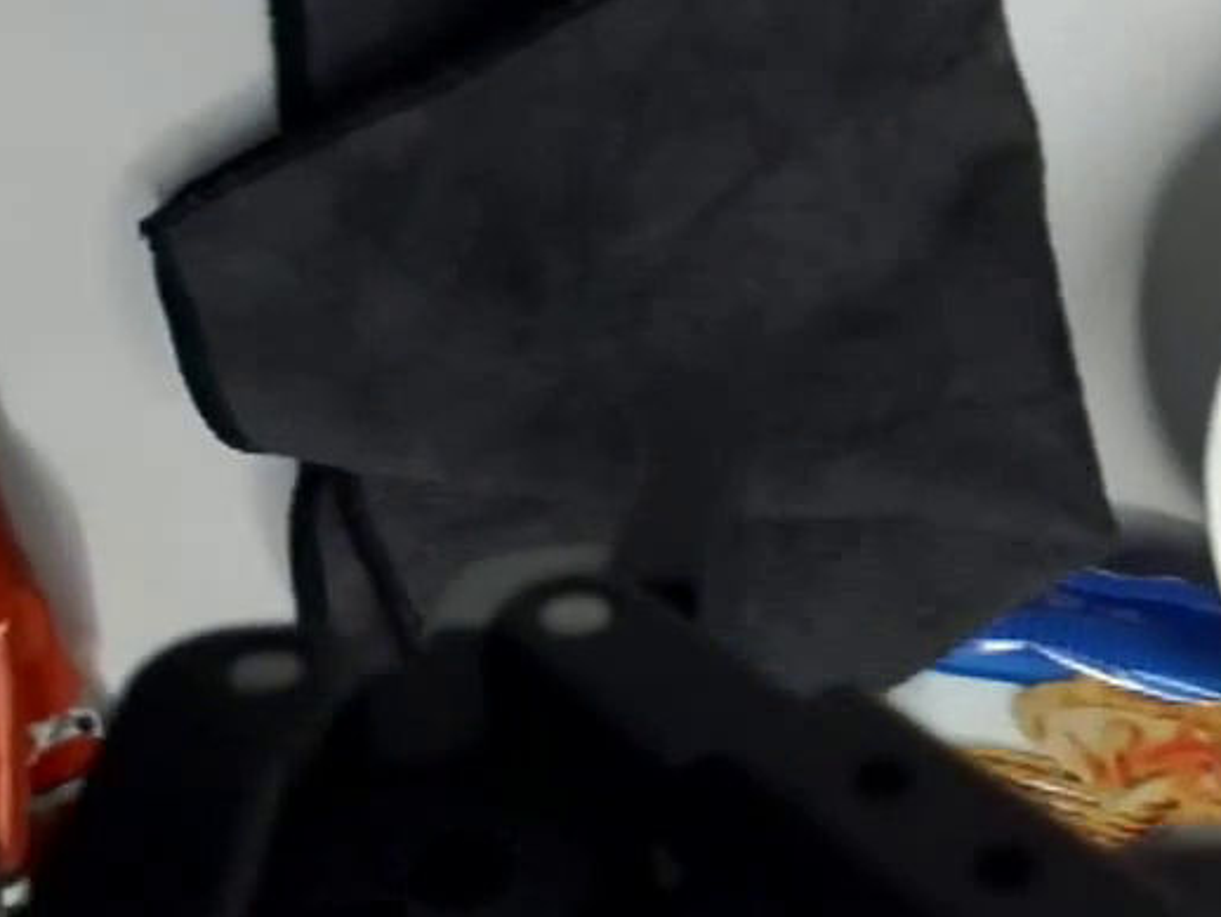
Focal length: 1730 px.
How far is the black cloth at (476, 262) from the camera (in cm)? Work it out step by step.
True span ≈ 15.8 cm
Opposite edges: (171, 321), (1037, 154)
Apparent span = √((1037 − 171)² + (321 − 154)²) = 882 px
Distance from the camera = focal length × true span / apparent span = 1730 × 15.8 / 882 = 31.0 cm
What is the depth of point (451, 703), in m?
0.113
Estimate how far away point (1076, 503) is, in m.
0.318
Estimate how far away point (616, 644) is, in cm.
11.1
